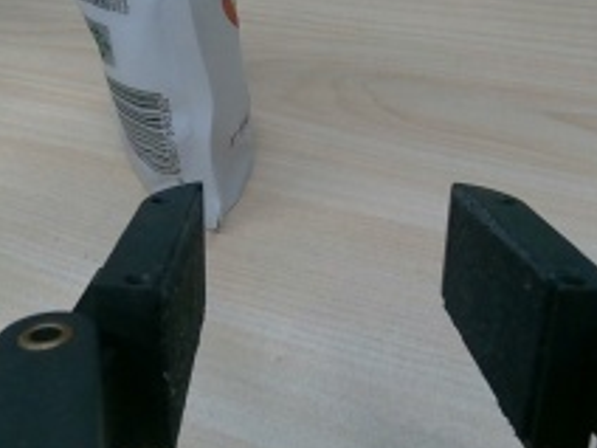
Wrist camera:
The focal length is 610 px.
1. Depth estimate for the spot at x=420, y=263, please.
Approx. 18.5 cm.
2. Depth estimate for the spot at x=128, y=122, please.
Approx. 18.8 cm.
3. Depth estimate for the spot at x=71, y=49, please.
Approx. 27.9 cm.
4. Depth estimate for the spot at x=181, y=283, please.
Approx. 8.0 cm.
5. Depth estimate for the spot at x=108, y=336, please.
Approx. 7.1 cm.
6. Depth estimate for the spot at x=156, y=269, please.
Approx. 7.4 cm.
